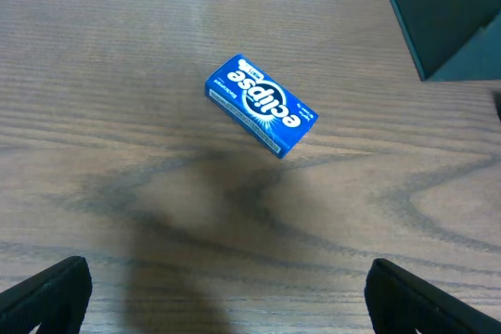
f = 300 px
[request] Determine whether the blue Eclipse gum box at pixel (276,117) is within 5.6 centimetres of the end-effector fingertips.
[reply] No.
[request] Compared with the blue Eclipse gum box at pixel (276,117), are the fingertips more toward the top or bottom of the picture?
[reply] Bottom.
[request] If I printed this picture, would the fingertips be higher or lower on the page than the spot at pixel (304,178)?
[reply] Lower.
